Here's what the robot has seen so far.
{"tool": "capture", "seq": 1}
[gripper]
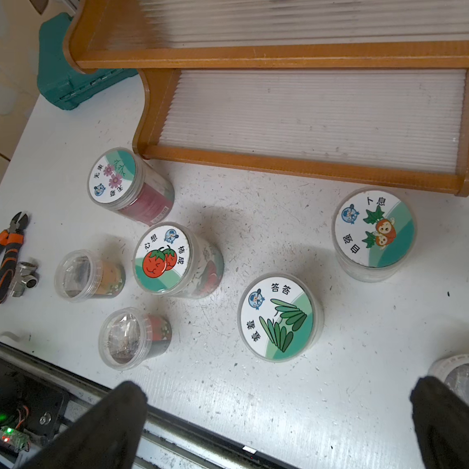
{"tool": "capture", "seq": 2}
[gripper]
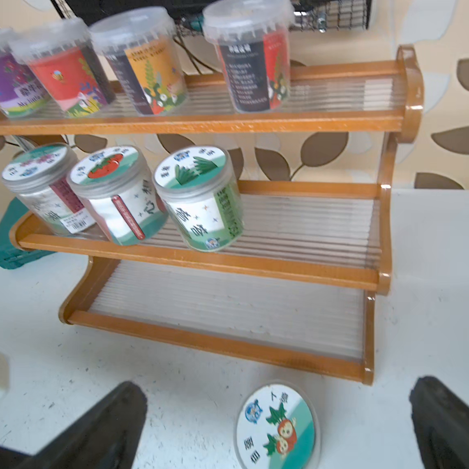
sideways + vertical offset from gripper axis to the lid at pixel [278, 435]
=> right 0.2 inches, down 7.2 inches
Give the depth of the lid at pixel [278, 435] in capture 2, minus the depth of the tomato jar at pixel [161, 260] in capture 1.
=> -2.7 inches
